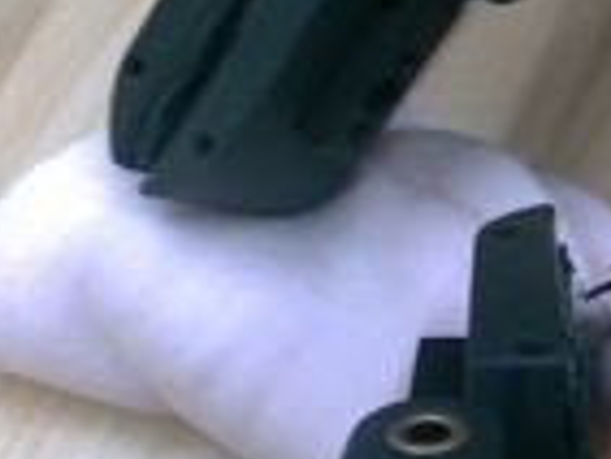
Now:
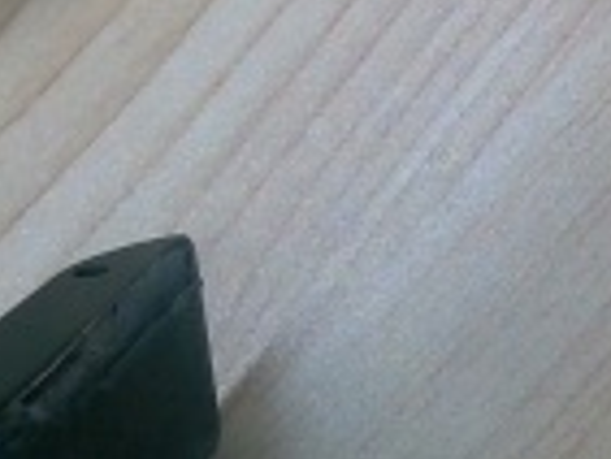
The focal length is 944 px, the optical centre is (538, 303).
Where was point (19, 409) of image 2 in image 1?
on the gripper
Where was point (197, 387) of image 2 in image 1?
on the gripper
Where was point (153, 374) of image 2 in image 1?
on the gripper
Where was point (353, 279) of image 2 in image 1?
out of view
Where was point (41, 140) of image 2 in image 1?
out of view
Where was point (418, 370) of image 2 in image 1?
out of view
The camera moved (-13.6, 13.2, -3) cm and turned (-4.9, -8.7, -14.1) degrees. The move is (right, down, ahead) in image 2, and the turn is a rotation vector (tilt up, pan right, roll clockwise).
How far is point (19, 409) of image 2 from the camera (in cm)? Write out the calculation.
Same point in image 1: it moves with the camera, so can't triangulate
Depth by eye ≈ 6.0 cm
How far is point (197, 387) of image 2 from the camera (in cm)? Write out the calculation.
Same point in image 1: it moves with the camera, so can't triangulate
Depth by eye ≈ 8.6 cm
